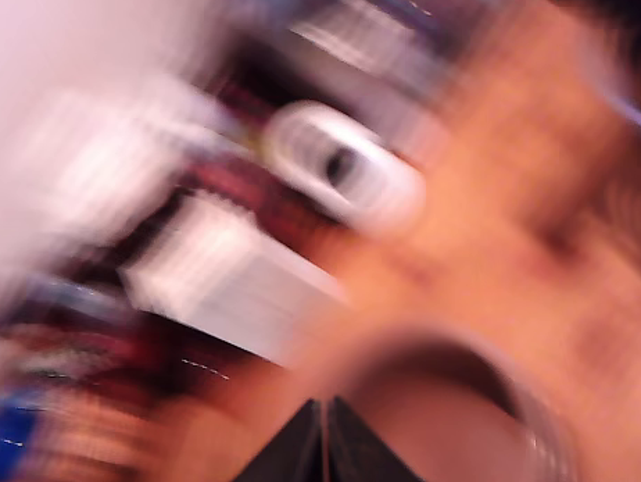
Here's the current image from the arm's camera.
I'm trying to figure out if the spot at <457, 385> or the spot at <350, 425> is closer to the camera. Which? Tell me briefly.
Should be the spot at <350, 425>.

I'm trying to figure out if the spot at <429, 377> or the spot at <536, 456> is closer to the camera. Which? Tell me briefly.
Should be the spot at <536, 456>.

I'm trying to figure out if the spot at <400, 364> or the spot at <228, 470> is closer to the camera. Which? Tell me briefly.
Should be the spot at <400, 364>.

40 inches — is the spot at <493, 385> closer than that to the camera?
Yes

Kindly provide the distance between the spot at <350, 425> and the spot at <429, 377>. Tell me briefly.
approx 12.7 inches

